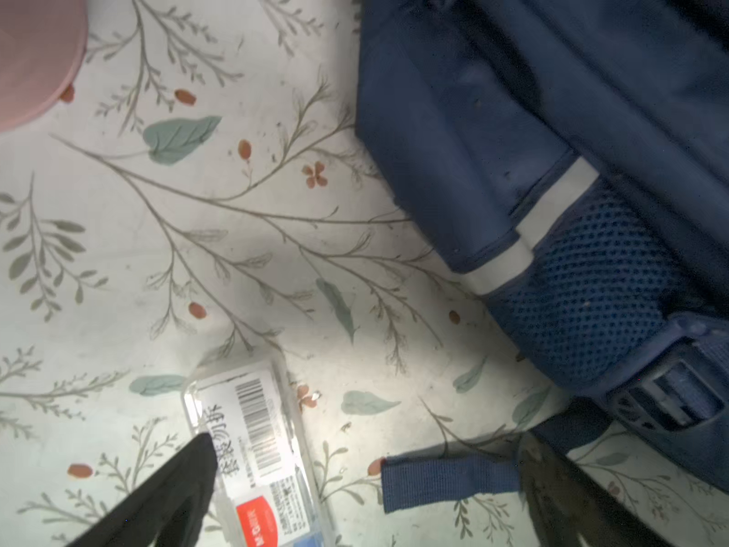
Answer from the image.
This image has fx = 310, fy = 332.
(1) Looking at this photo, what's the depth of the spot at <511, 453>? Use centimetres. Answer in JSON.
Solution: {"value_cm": 18.1}
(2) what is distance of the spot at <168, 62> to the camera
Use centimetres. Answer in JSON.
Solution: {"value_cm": 13.2}
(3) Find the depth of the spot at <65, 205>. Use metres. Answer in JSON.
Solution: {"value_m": 0.126}
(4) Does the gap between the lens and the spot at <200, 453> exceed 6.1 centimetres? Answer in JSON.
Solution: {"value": true}
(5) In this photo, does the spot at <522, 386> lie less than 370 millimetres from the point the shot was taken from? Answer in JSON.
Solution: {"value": true}
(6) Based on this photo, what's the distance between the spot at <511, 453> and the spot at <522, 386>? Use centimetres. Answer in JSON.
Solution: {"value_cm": 3.8}
